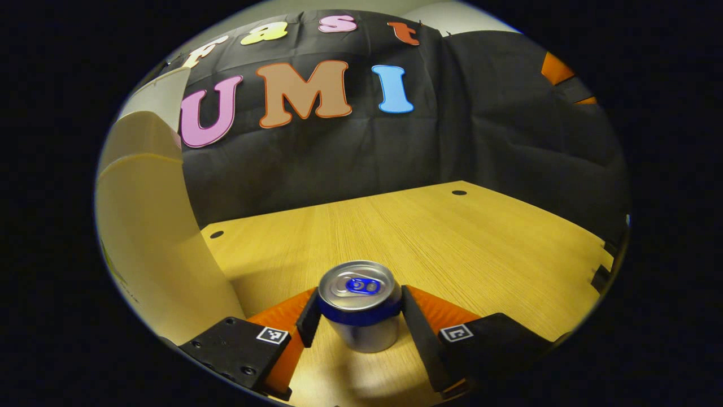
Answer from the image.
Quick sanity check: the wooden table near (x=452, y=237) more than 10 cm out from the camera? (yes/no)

Yes.

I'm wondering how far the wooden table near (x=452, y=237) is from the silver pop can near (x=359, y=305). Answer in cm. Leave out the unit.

28

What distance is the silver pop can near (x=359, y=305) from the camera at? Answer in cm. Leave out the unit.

10

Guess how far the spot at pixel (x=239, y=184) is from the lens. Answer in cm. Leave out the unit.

52

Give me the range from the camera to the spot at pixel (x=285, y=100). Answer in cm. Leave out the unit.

46

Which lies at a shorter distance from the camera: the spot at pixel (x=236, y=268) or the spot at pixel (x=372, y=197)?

spot at pixel (x=236, y=268)

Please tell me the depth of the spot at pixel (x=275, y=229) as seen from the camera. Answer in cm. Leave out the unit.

43

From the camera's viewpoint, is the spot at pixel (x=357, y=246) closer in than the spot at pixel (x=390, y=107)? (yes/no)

Yes.

